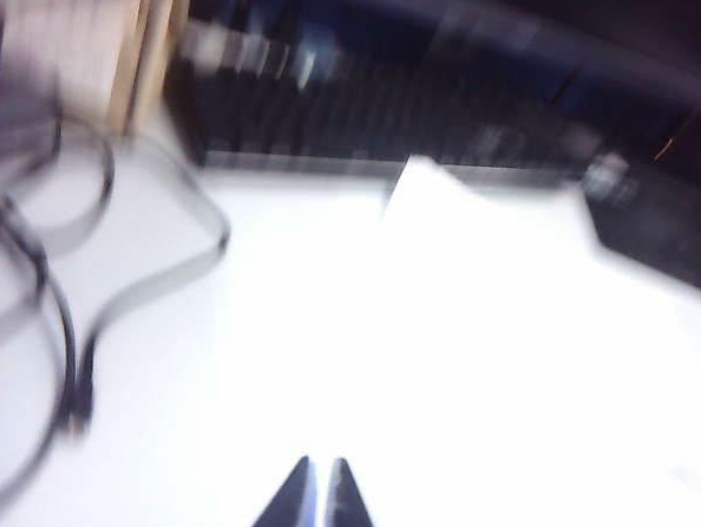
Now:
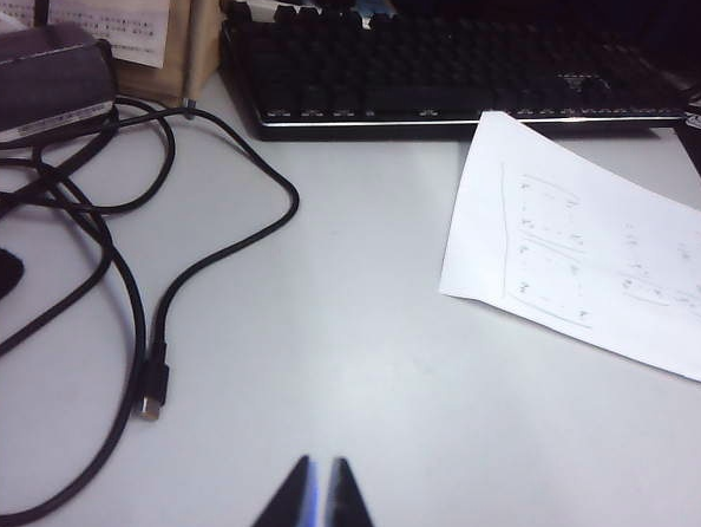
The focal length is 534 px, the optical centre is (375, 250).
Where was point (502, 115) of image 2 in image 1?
[427, 159]
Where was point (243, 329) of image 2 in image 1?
[167, 356]
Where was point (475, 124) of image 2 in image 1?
[401, 166]
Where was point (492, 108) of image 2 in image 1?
[419, 152]
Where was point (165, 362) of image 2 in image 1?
[91, 385]
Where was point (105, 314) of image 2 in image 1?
[36, 336]
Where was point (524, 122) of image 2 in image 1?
[446, 167]
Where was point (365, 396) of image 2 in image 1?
[273, 423]
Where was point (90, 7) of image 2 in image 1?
[42, 33]
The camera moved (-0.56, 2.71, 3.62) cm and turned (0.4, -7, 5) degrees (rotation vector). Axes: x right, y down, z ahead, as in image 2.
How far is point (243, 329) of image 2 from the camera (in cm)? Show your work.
Same point in image 1: (167, 356)
Lens distortion: small
Corrected for the turn = (167, 356) rotated by (-0.4, 7, -5) degrees = (248, 370)
Parallax in y = 370 - 329 = 41 px
Pixels from centre = 370 - 250 = 120 px
Depth = (focal length * move down - pixels from centre * move ahead) / parallax = (534 * 2.71 - 120 * 3.62) / 41 = (1447.14 - 434.4) / 41 = 1012.74 / 41 = 24.7 cm
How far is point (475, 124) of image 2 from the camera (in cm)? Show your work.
Same point in image 1: (401, 166)
Lens distortion: small
Corrected for the turn = (401, 166) rotated by (-0.4, 7, -5) degrees = (460, 164)
Parallax in y = 164 - 124 = 40 px
Pixels from centre = 164 - 250 = -86 px
Depth = (focal length * move down - pixels from centre * move ahead) / parallax = (534 * 2.71 - (-86) * 3.62) / 40 = (1447.14 - (-311.32)) / 40 = 1758.46 / 40 = 44.0 cm
